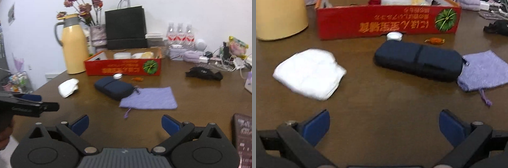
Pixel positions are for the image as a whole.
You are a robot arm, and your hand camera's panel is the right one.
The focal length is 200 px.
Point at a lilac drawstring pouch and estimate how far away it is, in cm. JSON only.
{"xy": [488, 71], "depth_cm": 31.7}
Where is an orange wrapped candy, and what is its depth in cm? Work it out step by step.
Pixel: (434, 40)
Opposite edges: (424, 40), (445, 42)
Size in the image = √((445 - 424)² + (42 - 40)²) = 21 px
Actual size ≈ 4.3 cm
Distance from the camera = focal length · actual size / size in the image = 200 · 4.3 / 21 = 41.0 cm
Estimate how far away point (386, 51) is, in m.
0.32
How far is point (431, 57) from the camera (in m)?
0.30
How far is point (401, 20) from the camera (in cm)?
41.0
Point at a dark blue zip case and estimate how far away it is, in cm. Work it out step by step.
Pixel: (418, 61)
Opposite edges: (375, 52), (462, 68)
Size in the image = √((462 - 375)² + (68 - 52)²) = 88 px
Actual size ≈ 13.9 cm
Distance from the camera = focal length · actual size / size in the image = 200 · 13.9 / 88 = 31.6 cm
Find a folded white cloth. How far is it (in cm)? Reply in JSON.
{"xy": [310, 74], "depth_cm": 26.7}
